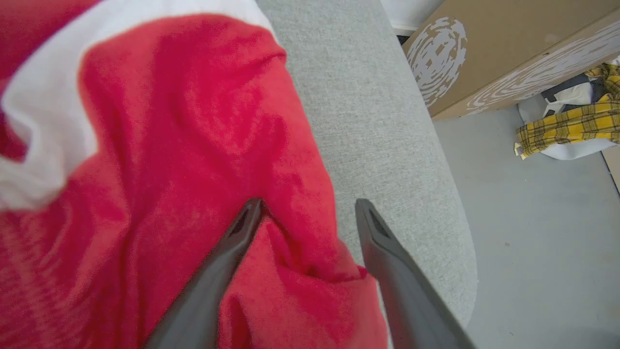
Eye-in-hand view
Check if the surface at (554, 225) is closer to camera than the surface at (345, 23).
Answer: No
Estimate, in the real 3D scene, the distance from the surface at (326, 40) to the surface at (512, 158). Tell me briefly.
Answer: The straight-line distance between the surface at (326, 40) and the surface at (512, 158) is 794 mm.
Compute the norm of the vector from the surface at (576, 221) to the surface at (554, 225). Tell me briefly.
Answer: A string stretched from the surface at (576, 221) to the surface at (554, 225) would measure 123 mm.
what depth is the surface at (512, 158) at
Tell me briefly.
Answer: The surface at (512, 158) lies at roughly 692 mm from the camera.
Is the surface at (326, 40) more distant from the camera than 340 mm?
Answer: No
